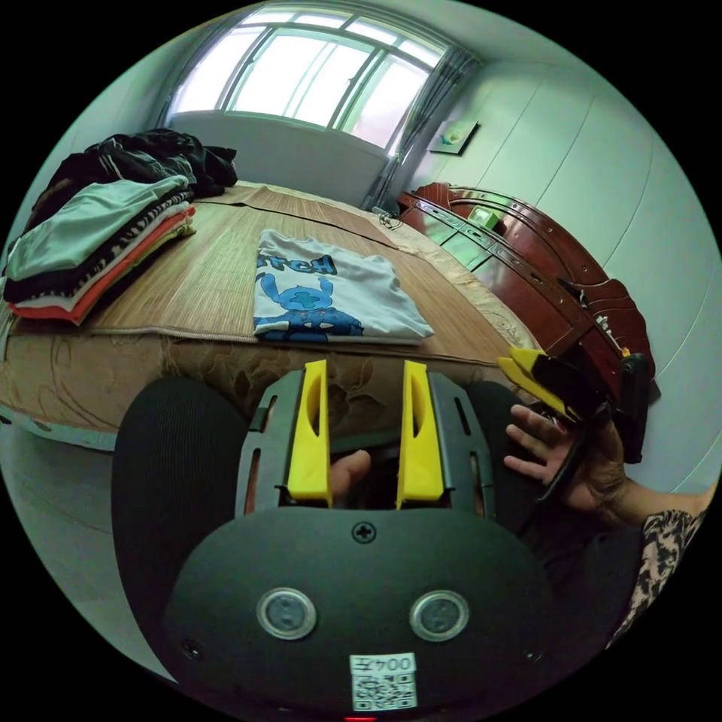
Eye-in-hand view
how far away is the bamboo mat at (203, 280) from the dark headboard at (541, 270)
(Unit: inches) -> ~55.6 in.
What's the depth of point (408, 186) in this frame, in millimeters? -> ~2067 mm.
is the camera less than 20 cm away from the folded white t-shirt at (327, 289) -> Nope.
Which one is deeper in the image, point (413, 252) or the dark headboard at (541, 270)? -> Point (413, 252).
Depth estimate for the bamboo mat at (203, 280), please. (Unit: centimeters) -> ~30.3 cm.
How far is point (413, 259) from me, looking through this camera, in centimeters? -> ~107.5 cm.
